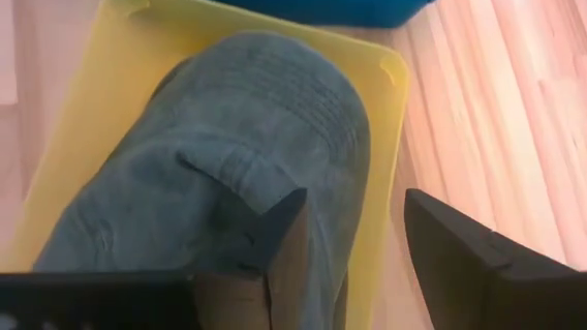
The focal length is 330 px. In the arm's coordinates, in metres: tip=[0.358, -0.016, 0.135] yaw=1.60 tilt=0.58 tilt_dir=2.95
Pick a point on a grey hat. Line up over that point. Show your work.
Grey hat: at (249, 132)
Spot straight below the gripper: (314, 210)
Error right in the picture ≈ -0.041 m
Error up in the picture ≈ 0.035 m
Picture right, in the arm's axes = (cos(yaw), sin(yaw)) = (cos(1.60), sin(1.60)) = (-0.029, 1.000)
Picture up, in the arm's axes = (-sin(yaw), cos(yaw)) = (-1.000, -0.029)
Move = error right × picture right + error up × picture up = -0.041 × (-0.029, 1.000) + 0.035 × (-1.000, -0.029) = (-0.034, -0.042) m
New position = tip + move = (0.358, -0.016) + (-0.034, -0.042) = (0.324, -0.058) m
Distance to move = √((-0.034)² + (-0.042)²) = 0.054 m
Lined up already (within 0.02 m)? 0.054 ≥ 0.02, so no
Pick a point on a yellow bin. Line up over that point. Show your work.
Yellow bin: at (157, 25)
Spot straight below the gripper: (314, 210)
Error right in the picture ≈ -0.109 m
Error up in the picture ≈ 0.118 m
Picture right, in the arm's axes = (cos(yaw), sin(yaw)) = (cos(1.60), sin(1.60)) = (-0.029, 1.000)
Picture up, in the arm's axes = (-sin(yaw), cos(yaw)) = (-1.000, -0.029)
Move = error right × picture right + error up × picture up = -0.109 × (-0.029, 1.000) + 0.118 × (-1.000, -0.029) = (-0.115, -0.112) m
New position = tip + move = (0.358, -0.016) + (-0.115, -0.112) = (0.243, -0.128) m
Distance to move = √((-0.115)² + (-0.112)²) = 0.161 m
Lined up already (within 0.02 m)? 0.161 ≥ 0.02, so no
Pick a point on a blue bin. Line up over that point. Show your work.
Blue bin: at (315, 0)
Spot straight below the gripper: (314, 210)
Error right in the picture ≈ -0.006 m
Error up in the picture ≈ 0.142 m
Picture right, in the arm's axes = (cos(yaw), sin(yaw)) = (cos(1.60), sin(1.60)) = (-0.029, 1.000)
Picture up, in the arm's axes = (-sin(yaw), cos(yaw)) = (-1.000, -0.029)
Move = error right × picture right + error up × picture up = -0.006 × (-0.029, 1.000) + 0.142 × (-1.000, -0.029) = (-0.142, -0.010) m
New position = tip + move = (0.358, -0.016) + (-0.142, -0.010) = (0.216, -0.026) m
Distance to move = √((-0.142)² + (-0.010)²) = 0.142 m
Lined up already (within 0.02 m)? 0.142 ≥ 0.02, so no
